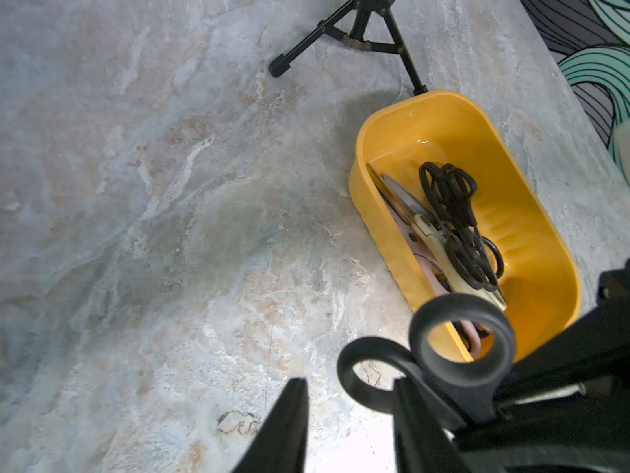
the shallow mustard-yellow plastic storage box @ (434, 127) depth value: 12 inches
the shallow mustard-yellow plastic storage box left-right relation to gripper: Right
